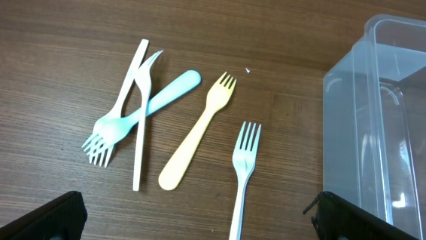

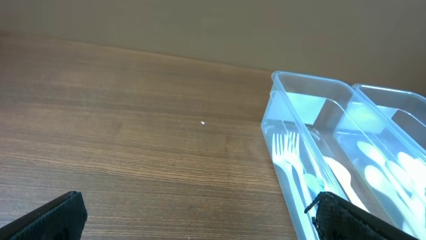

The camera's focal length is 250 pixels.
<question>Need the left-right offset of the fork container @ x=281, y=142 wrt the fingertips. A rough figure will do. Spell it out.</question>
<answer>eleven centimetres to the right</answer>
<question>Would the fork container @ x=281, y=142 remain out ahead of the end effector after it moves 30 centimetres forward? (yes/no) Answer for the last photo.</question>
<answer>no</answer>
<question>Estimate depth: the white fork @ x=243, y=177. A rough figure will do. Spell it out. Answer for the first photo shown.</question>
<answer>twenty-seven centimetres</answer>
